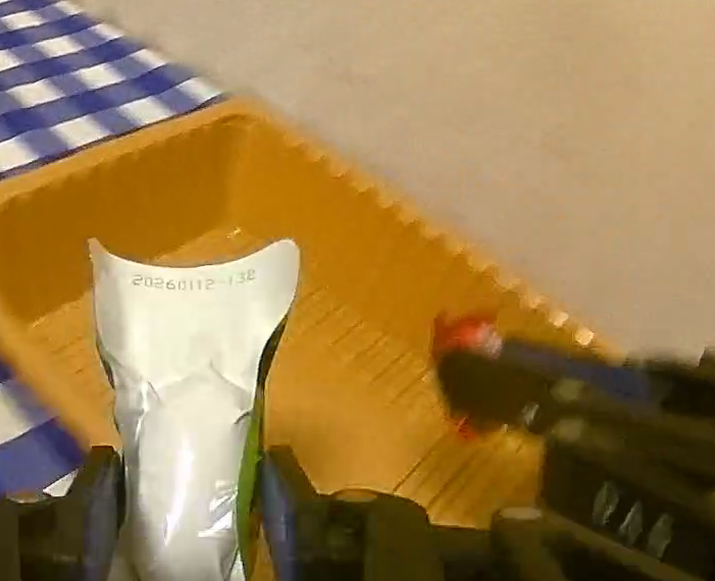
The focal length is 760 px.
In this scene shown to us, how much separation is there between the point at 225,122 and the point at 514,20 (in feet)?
0.57

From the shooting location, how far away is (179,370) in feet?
0.49

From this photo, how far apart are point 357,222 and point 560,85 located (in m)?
0.14

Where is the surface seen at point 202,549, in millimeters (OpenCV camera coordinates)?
(-28, 50, 138)

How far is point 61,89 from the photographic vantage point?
496mm

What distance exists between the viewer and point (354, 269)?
1.311 feet

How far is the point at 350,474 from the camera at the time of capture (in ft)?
1.10

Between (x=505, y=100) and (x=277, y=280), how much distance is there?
311mm

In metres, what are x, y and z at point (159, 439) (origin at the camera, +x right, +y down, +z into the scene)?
(-0.038, 0.029, 0.144)

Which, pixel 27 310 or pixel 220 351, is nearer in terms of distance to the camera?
pixel 220 351

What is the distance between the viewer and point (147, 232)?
38.1 cm

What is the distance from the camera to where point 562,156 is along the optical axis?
1.401 feet

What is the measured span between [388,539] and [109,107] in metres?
0.46

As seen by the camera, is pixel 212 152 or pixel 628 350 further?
pixel 628 350

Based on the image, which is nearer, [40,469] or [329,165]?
[40,469]

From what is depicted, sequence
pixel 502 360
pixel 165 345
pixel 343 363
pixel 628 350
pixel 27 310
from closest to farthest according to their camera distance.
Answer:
pixel 165 345 < pixel 502 360 < pixel 27 310 < pixel 343 363 < pixel 628 350

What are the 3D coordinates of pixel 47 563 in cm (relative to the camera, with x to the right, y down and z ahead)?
(-3.9, 3.6, 8.9)

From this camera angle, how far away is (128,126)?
0.48 metres

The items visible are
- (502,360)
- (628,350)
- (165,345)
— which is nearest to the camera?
(165,345)

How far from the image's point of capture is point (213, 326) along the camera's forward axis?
0.511ft

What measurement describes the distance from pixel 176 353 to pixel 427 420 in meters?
0.24

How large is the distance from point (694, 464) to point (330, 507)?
7.8cm

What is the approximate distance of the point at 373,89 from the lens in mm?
483
